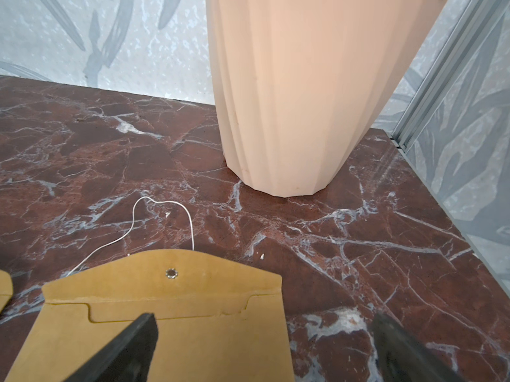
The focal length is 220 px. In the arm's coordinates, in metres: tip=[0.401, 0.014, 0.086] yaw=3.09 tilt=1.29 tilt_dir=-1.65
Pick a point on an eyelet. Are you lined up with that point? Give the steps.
Eyelet: at (171, 273)
Spot straight below the gripper: (249, 368)
Error right in the picture ≈ -0.062 m
Error up in the picture ≈ 0.047 m
Picture right, in the arm's axes = (cos(yaw), sin(yaw)) = (cos(3.09), sin(3.09)) = (-0.999, 0.052)
Picture up, in the arm's axes = (-sin(yaw), cos(yaw)) = (-0.052, -0.999)
Move = error right × picture right + error up × picture up = -0.062 × (-0.999, 0.052) + 0.047 × (-0.052, -0.999) = (0.059, -0.050) m
New position = tip + move = (0.401, 0.014) + (0.059, -0.050) = (0.460, -0.036) m
Distance to move = √(0.059² + (-0.050)²) = 0.077 m
Lined up (within 0.02 m)? 0.077 ≥ 0.02, so no
